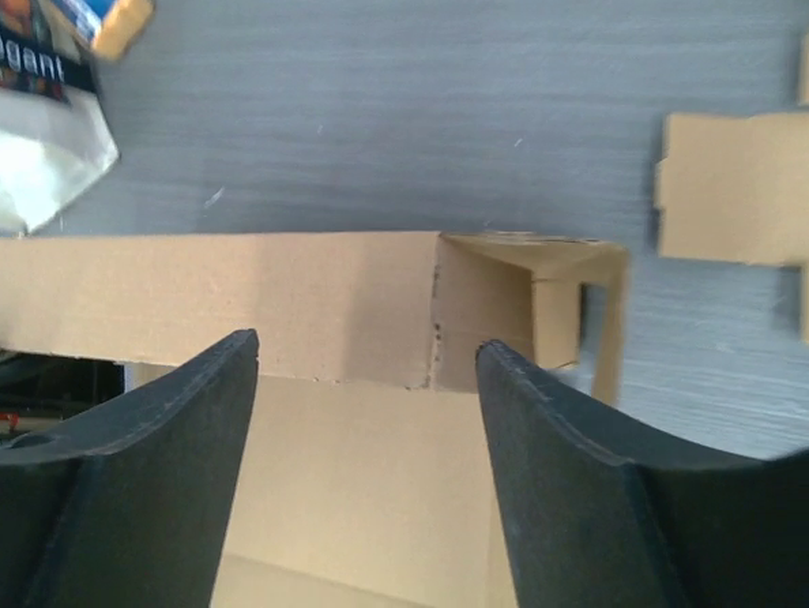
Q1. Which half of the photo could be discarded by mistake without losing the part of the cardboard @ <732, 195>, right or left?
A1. left

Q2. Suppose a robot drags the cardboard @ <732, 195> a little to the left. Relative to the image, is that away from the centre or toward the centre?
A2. toward the centre

